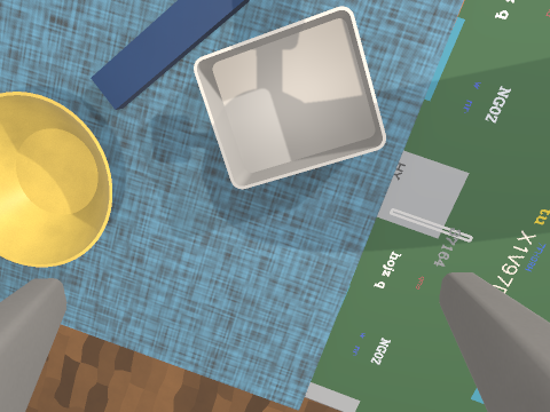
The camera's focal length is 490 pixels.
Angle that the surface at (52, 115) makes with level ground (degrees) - 55°
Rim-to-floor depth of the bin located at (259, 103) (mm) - 44 mm
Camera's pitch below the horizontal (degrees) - 74°
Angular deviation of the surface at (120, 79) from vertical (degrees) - 90°
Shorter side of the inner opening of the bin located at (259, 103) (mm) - 80 mm
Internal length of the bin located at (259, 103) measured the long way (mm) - 93 mm
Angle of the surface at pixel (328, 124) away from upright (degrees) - 90°
